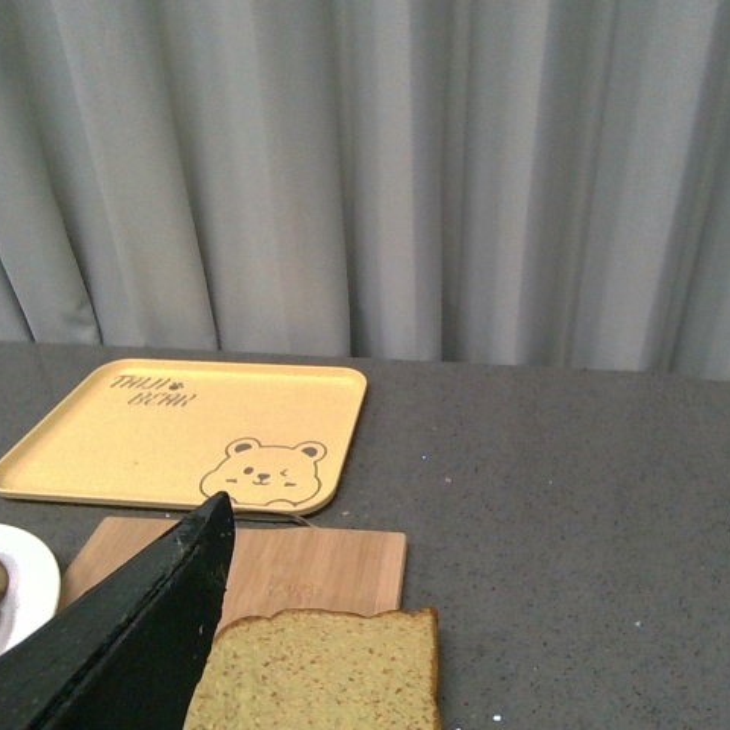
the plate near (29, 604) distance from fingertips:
16.4 inches
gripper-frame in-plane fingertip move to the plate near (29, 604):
left: 10.4 inches, then down: 10.2 inches
